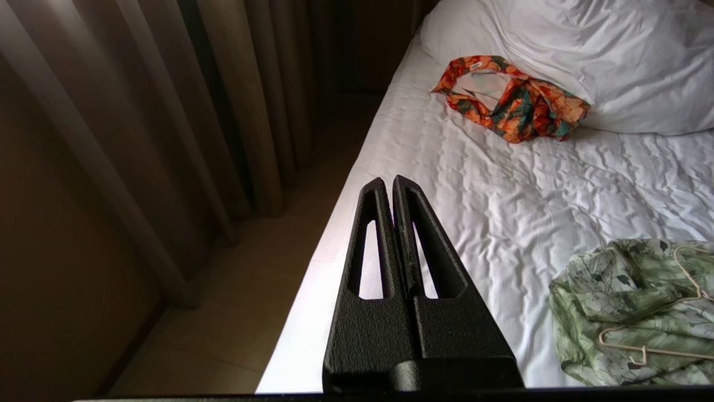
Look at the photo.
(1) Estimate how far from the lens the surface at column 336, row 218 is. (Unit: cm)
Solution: Roughly 84.1 centimeters
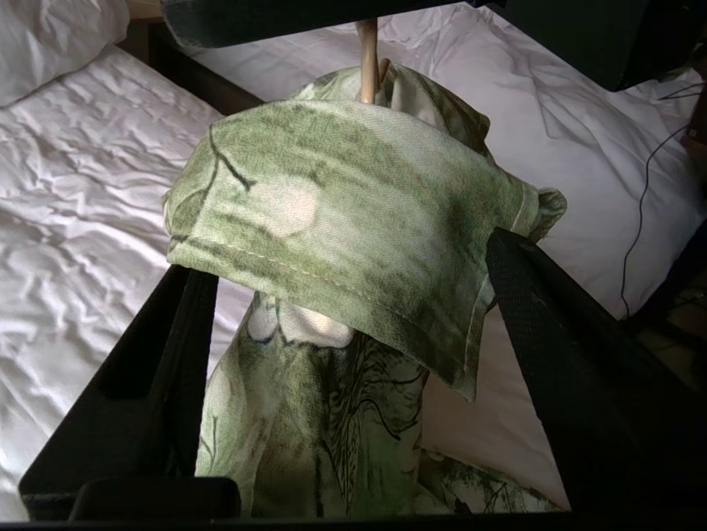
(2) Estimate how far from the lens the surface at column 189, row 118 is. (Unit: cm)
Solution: Roughly 87.9 centimeters
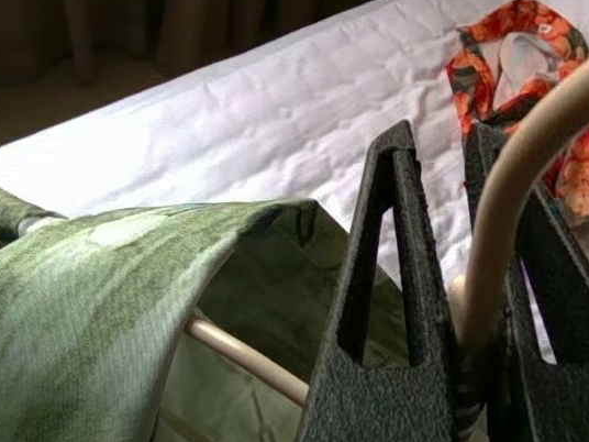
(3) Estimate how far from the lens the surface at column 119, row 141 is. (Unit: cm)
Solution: Roughly 100.4 centimeters
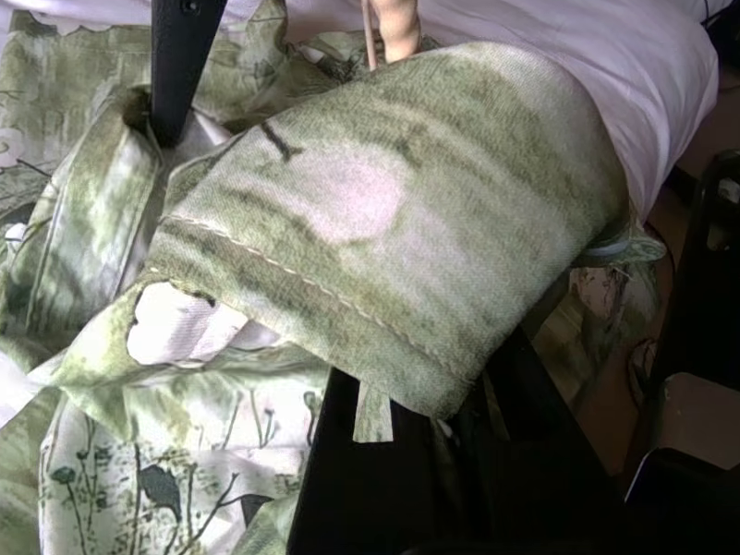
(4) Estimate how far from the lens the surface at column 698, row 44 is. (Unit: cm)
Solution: Roughly 54.4 centimeters
